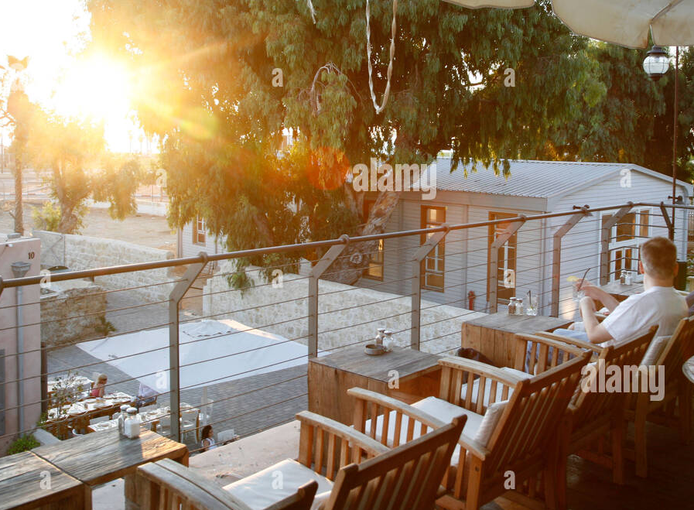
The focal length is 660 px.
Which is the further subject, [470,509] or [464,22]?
[464,22]

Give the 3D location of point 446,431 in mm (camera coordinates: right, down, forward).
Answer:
(293, 512, 1938)

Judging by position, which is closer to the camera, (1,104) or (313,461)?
(313,461)

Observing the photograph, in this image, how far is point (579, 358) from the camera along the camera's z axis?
2616mm

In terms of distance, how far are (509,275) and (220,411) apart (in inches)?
303

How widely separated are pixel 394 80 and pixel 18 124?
24761mm

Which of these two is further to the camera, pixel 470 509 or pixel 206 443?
pixel 206 443

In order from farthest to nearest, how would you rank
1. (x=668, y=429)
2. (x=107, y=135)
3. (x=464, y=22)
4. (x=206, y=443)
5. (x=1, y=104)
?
(x=1, y=104)
(x=107, y=135)
(x=464, y=22)
(x=206, y=443)
(x=668, y=429)

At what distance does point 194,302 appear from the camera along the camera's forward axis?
26.2m

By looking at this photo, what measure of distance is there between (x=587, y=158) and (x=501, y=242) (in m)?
19.7

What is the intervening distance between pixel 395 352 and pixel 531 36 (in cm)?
1287

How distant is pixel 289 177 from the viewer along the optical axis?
62.8 feet

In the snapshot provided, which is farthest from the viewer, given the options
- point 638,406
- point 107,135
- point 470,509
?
point 107,135

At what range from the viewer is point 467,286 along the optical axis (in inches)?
718

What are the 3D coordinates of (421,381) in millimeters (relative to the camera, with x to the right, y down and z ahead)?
(463, 774, 4094)

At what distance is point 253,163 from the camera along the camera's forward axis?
18209 millimetres

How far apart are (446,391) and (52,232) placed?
33184 mm

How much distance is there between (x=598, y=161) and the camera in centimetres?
2349

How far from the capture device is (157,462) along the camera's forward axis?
7.38ft

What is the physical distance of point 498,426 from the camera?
2426mm

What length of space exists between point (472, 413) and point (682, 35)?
240 centimetres

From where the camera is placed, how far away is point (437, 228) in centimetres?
461

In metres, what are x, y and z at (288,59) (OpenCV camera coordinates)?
(-1.34, -4.53, 15.19)
